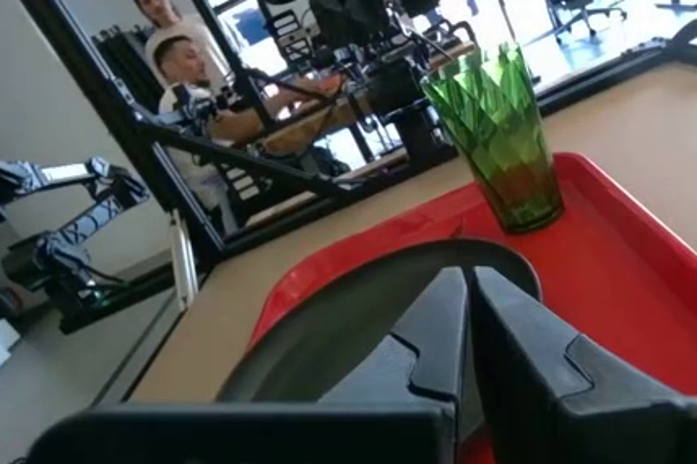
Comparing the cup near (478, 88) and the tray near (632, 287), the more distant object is the cup.
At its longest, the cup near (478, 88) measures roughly 0.166 metres.
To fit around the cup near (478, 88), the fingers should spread 0.072 metres.
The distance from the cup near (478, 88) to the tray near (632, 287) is 0.198 metres.
